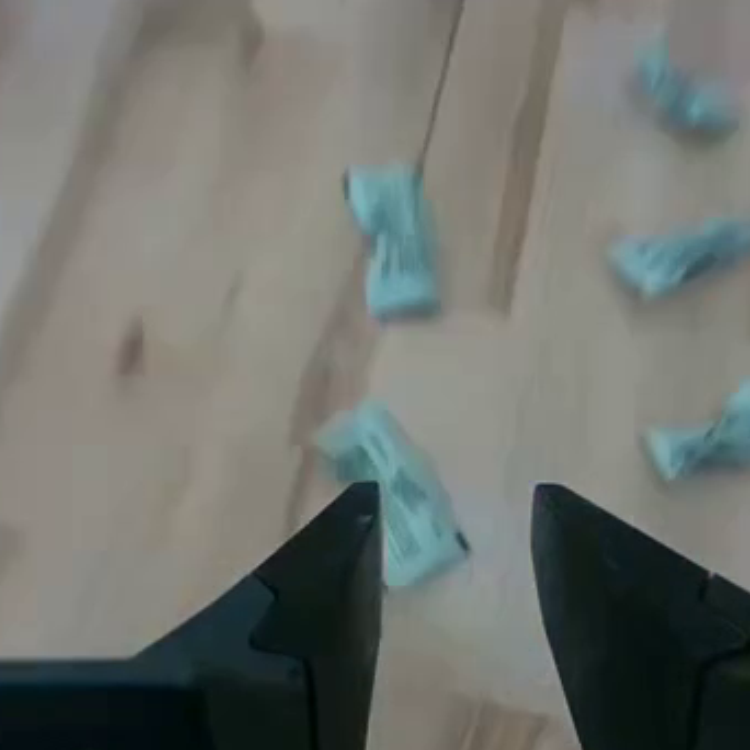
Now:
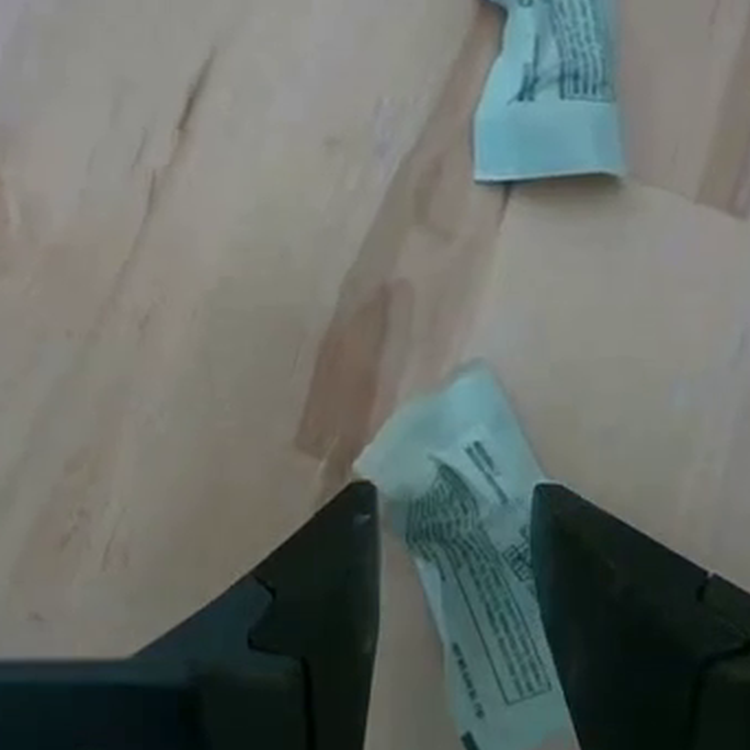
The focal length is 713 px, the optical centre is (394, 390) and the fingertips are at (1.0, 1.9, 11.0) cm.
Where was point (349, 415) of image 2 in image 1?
[312, 431]
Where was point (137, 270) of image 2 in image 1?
[210, 371]
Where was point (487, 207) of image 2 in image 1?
[375, 329]
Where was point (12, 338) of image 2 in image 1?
[153, 408]
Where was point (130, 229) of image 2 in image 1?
[207, 352]
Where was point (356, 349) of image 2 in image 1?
[313, 399]
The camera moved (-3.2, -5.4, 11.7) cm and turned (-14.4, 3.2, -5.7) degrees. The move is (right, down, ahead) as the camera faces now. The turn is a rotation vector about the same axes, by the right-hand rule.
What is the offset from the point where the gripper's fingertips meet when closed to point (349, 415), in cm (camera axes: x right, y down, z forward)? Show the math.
In image 1: (312, 431)
Lens distortion: small
Corrected for the turn = (312, 431) rotated by (14.4, -3.2, 5.7) degrees = (275, 239)
Parallax in y = 239 − 415 = -176 px
Pixels from centre = 239 − 390 = -151 px
Depth = (focal length × move down − pixels from centre × move ahead) ÷ parallax = (713 × (-5.4) − (-151) × 11.7) ÷ (-176) = (-3850.2 − (-1766.7)) ÷ (-176) = -2083.5 ÷ (-176) = 11.8 cm
Right of the camera = (x − centre x) × depth ÷ focal length = (349 − 394) × 11.8 ÷ 713 = -0.7 cm
Down from the camera = (y − centre y) × depth ÷ focal length = (415 − 390) × 11.8 ÷ 713 = 0.4 cm
Offset = (right, down, depth) − fingertips = (-0.7, 0.4, 11.8) − (1.0, 1.9, 11.0) = (-1.7, -1.5, 0.8) cm
Between the fingers? maybe
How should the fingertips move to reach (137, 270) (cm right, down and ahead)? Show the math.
In image 1: (210, 371)
Lens distortion: small
Corrected for the turn = (210, 371) rotated by (14.4, -3.2, 5.7) degrees = (170, 163)
Parallax in y = 163 − 270 = -107 px
Pixels from centre = 163 − 390 = -227 px
Depth = (focal length × move down − pixels from centre × move ahead) ÷ parallax = (713 × (-5.4) − (-227) × 11.7) ÷ (-107) = (-3850.2 − (-2655.9)) ÷ (-107) = -1194.3 ÷ (-107) = 11.2 cm
Right of the camera = (x − centre x) × depth ÷ focal length = (137 − 394) × 11.2 ÷ 713 = -4.0 cm
Down from the camera = (y − centre y) × depth ÷ focal length = (270 − 390) × 11.2 ÷ 713 = -1.9 cm
Offset = (right, down, depth) − fingertips = (-4.0, -1.9, 11.2) − (1.0, 1.9, 11.0) = (-5.0, -3.8, 0.2) cm
Between the fingers? no
